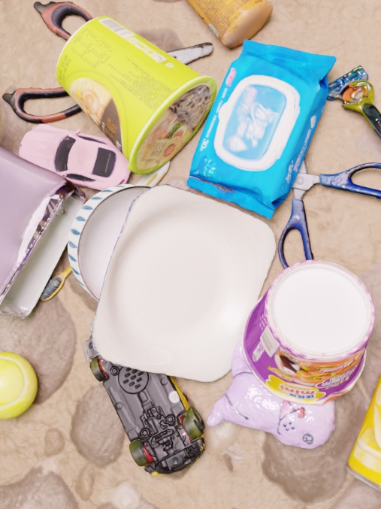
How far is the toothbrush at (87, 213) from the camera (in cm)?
68.9
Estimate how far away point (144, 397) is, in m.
0.632
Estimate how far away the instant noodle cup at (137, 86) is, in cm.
64.4
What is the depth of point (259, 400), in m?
0.606
